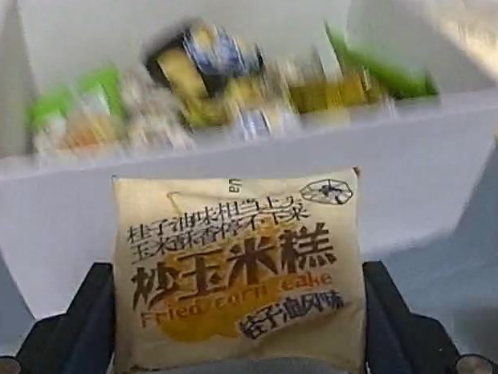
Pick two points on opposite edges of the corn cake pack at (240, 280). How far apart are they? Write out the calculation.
True span ~ 5.7 cm
Edge pixels: (113, 287), (363, 274)
Apparent span = sqrt((363 - 113)**2 + (287 - 274)**2) = 250 px
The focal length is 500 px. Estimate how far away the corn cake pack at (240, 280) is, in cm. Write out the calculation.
Depth = focal length * true span / apparent span = 500 * 5.7 / 250 = 11.4 cm
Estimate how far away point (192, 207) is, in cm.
11.7
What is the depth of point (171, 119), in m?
0.326
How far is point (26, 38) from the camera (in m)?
0.355
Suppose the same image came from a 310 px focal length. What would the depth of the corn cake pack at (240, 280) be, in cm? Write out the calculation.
Depth = focal length * true span / apparent span = 310 * 5.7 / 250 = 7.1 cm
